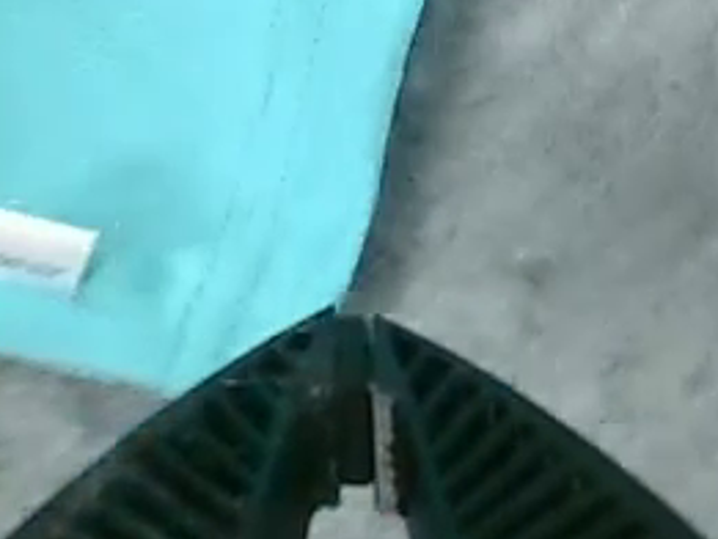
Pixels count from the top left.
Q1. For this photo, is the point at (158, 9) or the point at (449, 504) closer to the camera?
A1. the point at (449, 504)

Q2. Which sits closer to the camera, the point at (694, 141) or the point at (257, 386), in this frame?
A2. the point at (257, 386)

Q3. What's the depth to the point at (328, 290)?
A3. 0.193 m

